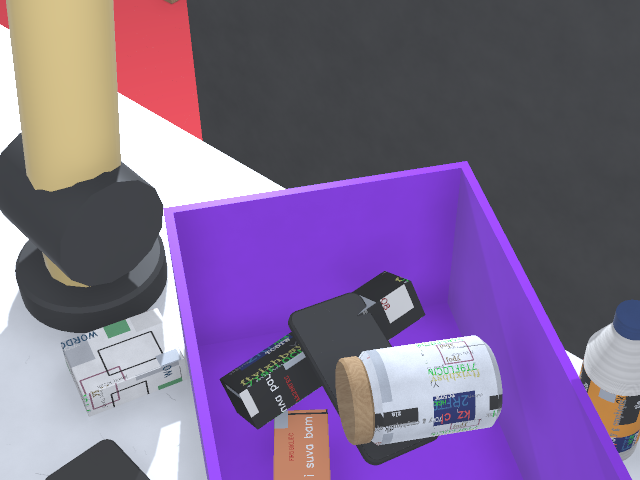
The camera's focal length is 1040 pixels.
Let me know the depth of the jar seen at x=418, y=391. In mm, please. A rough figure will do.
753 millimeters
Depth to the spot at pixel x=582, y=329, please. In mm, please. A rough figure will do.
1471 millimeters
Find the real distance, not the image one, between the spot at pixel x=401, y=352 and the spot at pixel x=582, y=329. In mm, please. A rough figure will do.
766 millimeters
